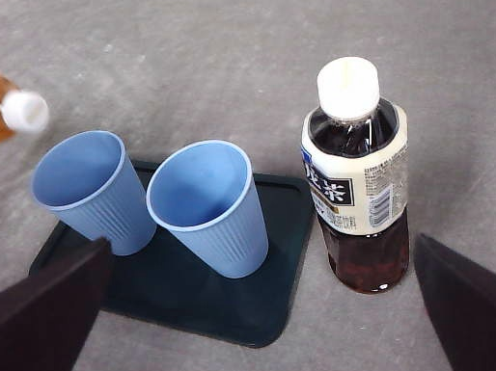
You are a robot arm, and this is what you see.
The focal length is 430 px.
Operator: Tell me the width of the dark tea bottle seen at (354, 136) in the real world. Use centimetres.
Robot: approx. 5.8 cm
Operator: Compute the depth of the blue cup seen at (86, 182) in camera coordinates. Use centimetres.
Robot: approx. 41.3 cm
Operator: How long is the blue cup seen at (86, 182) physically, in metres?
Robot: approx. 0.119 m
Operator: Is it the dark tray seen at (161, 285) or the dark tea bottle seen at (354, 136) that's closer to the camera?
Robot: the dark tea bottle
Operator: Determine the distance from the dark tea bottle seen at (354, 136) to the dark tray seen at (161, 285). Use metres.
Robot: approx. 0.254 m
